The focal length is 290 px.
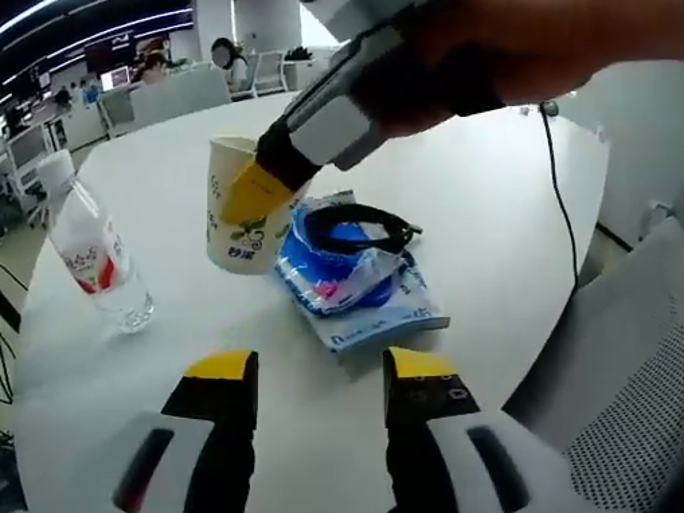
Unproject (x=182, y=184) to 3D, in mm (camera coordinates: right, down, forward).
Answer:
(-283, -123, 434)

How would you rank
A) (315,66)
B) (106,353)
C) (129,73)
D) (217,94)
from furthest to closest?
1. (315,66)
2. (129,73)
3. (217,94)
4. (106,353)

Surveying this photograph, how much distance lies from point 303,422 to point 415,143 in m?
0.581

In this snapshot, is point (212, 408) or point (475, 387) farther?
point (475, 387)

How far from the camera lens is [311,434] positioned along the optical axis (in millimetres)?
171

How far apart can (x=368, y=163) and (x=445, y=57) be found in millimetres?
397

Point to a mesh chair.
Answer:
[636, 365]

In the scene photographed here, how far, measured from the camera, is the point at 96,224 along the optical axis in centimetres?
15.2

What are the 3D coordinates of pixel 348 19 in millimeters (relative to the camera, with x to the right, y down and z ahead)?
(6, -113, 101)

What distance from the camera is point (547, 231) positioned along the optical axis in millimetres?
350

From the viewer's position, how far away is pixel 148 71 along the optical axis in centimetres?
144.6

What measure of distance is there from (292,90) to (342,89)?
3541mm

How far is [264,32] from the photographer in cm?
391.6

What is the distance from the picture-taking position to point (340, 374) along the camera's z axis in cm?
20.9

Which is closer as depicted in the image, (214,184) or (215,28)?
(214,184)

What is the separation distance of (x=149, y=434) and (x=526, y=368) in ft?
0.879

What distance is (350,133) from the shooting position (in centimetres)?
10.8

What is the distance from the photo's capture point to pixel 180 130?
27.66 inches
